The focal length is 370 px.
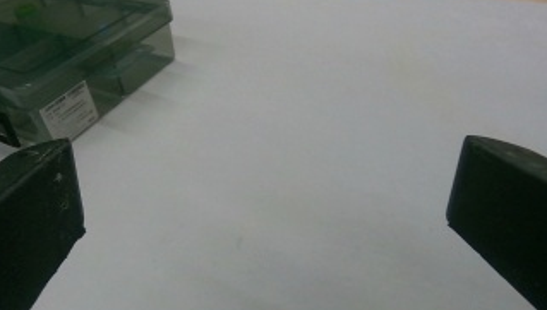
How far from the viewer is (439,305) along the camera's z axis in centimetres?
14.6

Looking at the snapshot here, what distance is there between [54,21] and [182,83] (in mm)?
105

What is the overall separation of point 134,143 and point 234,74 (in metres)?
0.095

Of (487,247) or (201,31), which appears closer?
(487,247)

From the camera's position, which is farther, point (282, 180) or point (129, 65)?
point (129, 65)

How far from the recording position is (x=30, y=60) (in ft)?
0.697

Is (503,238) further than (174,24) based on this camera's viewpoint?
No

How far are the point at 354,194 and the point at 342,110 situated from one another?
7.1 cm

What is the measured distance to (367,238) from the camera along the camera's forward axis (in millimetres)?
169

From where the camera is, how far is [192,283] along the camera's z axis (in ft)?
0.501

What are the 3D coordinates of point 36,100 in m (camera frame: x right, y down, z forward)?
(-0.128, -0.030, 0.190)

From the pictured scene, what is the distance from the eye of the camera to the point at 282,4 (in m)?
0.373

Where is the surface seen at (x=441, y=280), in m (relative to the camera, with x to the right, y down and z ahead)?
(0.066, 0.050, 0.154)

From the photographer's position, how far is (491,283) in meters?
0.153

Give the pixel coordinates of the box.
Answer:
(21, 47)

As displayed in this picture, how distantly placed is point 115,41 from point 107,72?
0.067ft

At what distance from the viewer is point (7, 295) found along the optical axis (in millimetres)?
59

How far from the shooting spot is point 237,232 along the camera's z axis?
17.2cm
